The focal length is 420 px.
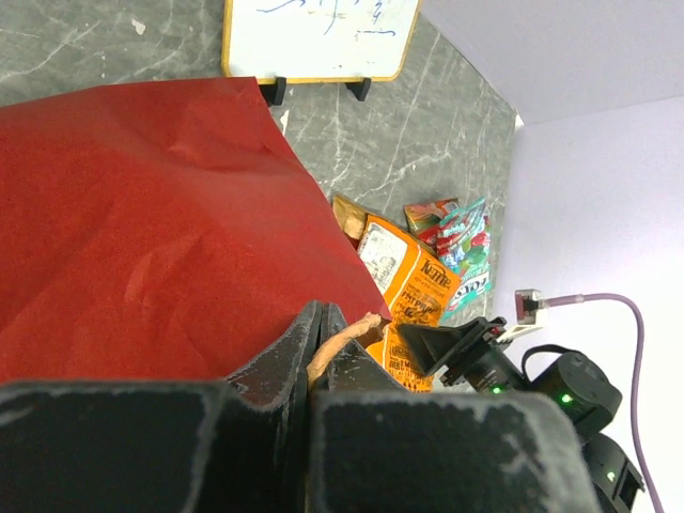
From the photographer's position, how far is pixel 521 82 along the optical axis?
33.17 inches

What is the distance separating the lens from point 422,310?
58.2 centimetres

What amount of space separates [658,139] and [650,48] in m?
0.19

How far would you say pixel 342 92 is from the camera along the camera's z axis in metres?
0.58

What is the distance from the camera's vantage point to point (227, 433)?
42 millimetres

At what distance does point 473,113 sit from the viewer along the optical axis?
2.692 ft

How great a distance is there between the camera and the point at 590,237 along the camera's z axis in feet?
2.75

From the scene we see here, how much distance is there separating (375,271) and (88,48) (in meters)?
0.39

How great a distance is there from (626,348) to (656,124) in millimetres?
432

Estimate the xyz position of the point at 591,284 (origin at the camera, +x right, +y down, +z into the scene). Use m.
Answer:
(0.495, 0.050, 0.819)

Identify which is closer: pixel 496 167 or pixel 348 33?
pixel 348 33

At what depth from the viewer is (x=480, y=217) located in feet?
2.14

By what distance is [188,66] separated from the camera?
42.6 cm

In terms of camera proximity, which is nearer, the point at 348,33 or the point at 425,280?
the point at 348,33

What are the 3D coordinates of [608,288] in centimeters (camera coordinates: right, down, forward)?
(51.5, 5.5, 79.7)

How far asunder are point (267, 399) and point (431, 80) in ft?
2.46

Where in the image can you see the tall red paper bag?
(138, 236)

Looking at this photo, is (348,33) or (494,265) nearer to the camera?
(348,33)
